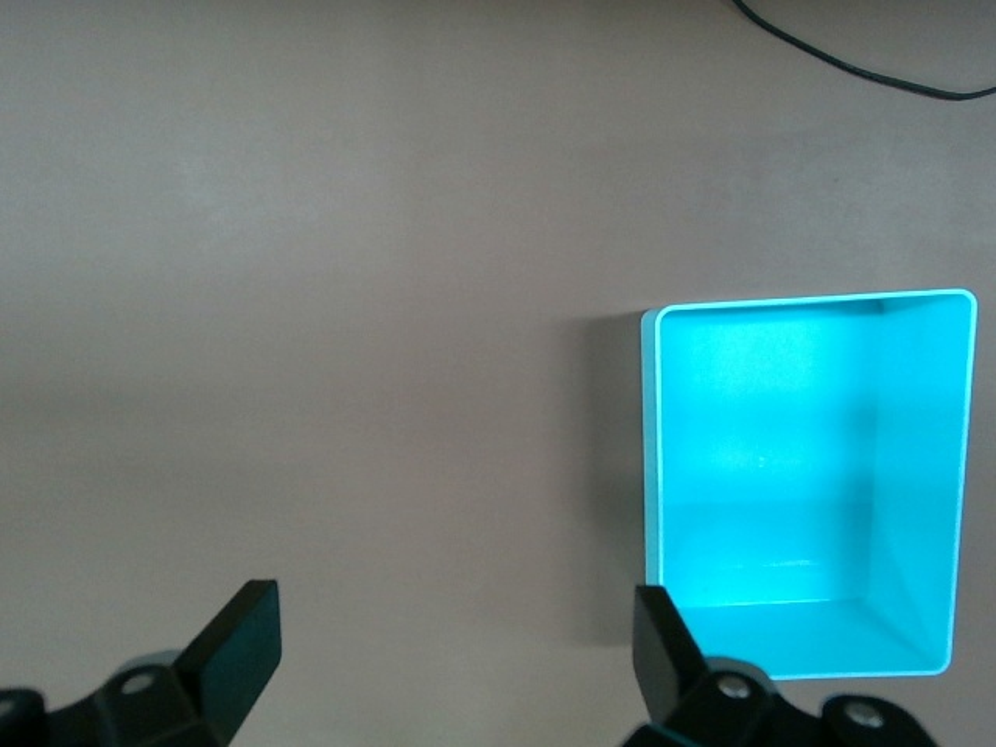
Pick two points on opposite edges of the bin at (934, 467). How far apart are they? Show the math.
Real span ≈ 32.3 cm
Edge pixels: (808, 298), (815, 678)
Apparent span = sqrt((815 - 808)^2 + (678 - 298)^2) = 380 px
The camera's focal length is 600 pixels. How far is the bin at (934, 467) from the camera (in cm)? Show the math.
Depth = focal length * real span / apparent span = 600 * 32.3 / 380 = 51.0 cm
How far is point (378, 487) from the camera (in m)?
0.579
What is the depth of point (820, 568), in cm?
58.4
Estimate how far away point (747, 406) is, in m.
0.560
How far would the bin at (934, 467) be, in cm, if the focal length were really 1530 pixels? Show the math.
Depth = focal length * real span / apparent span = 1530 * 32.3 / 380 = 130.0 cm
